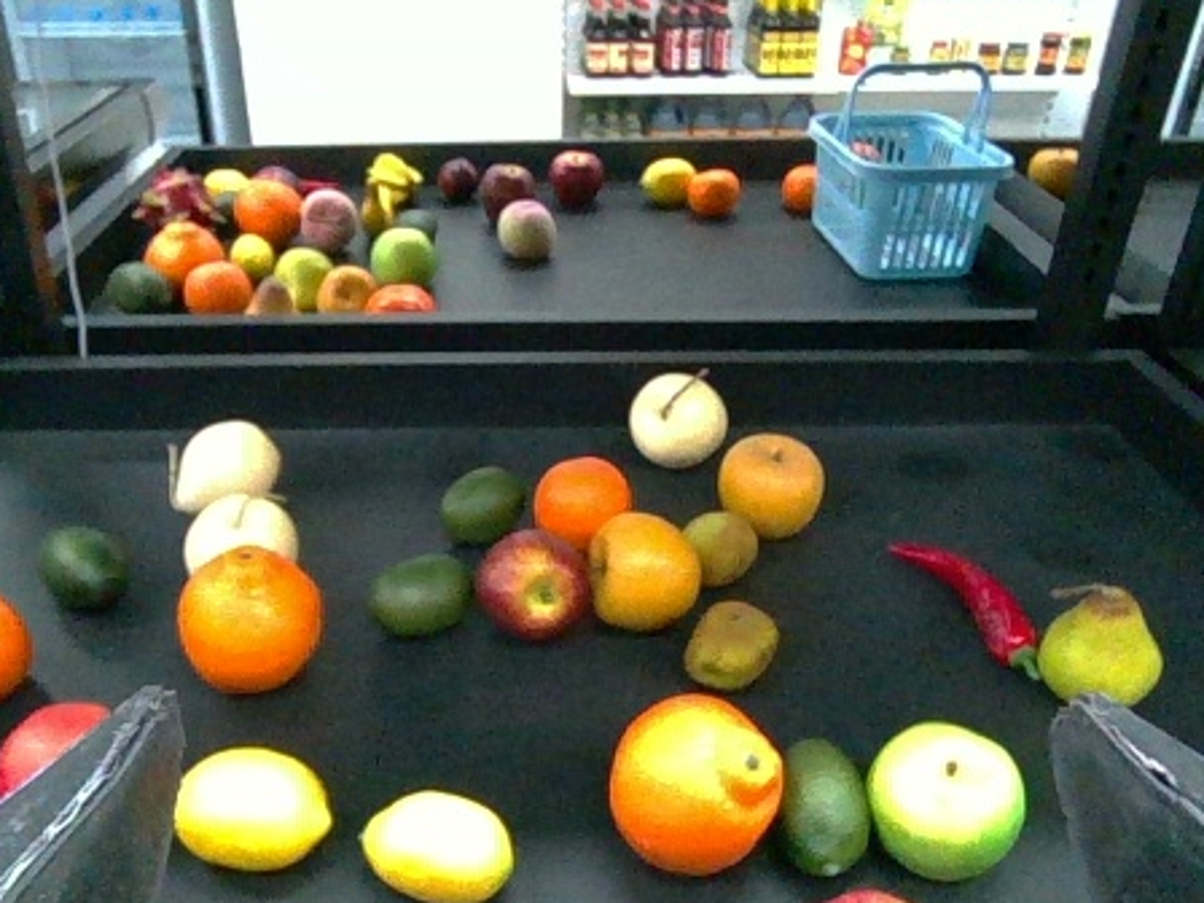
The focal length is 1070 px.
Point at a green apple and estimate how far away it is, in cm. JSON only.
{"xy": [947, 802], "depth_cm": 57.7}
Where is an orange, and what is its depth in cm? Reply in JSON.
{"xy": [697, 775], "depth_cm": 57.0}
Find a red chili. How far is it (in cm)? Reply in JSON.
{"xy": [995, 611], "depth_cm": 77.0}
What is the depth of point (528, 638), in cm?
77.2
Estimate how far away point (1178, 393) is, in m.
0.97
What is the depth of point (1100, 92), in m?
0.99
